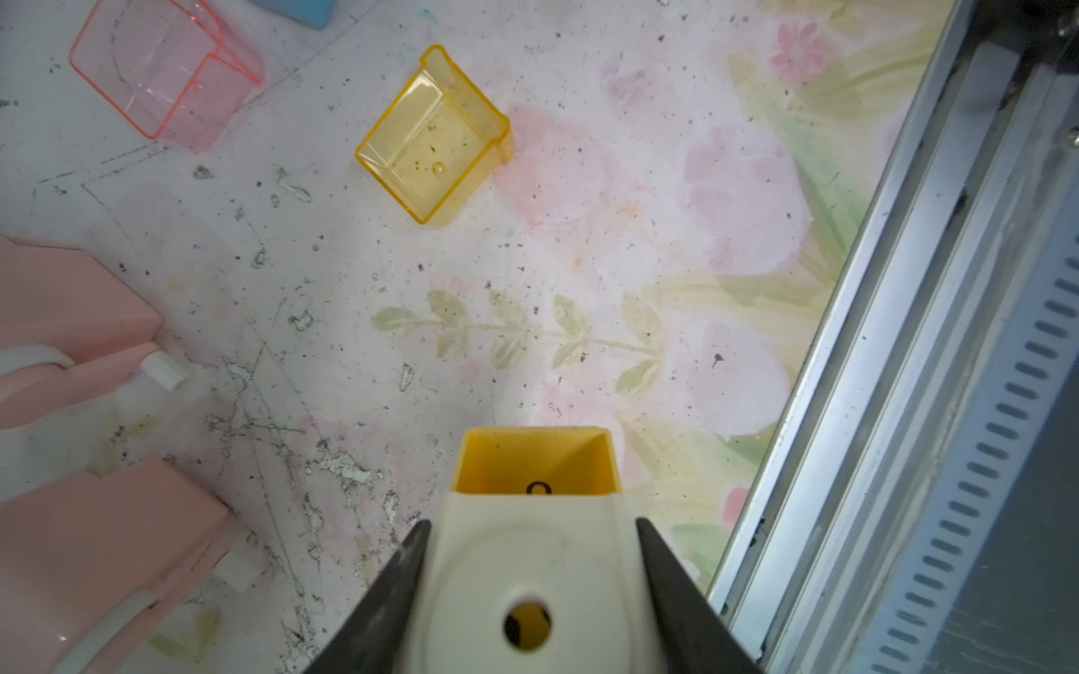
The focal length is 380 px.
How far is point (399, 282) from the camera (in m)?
0.21
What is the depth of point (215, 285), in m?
0.21
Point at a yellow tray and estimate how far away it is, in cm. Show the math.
Location: (440, 139)
Edges: (395, 100), (480, 183)
Apparent span = sqrt((480 - 395)^2 + (183 - 100)^2) = 119 px
Physical span ≈ 5.9 cm
Depth = focal length * physical span / apparent span = 380 * 5.9 / 119 = 18.8 cm
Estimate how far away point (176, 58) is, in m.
0.20
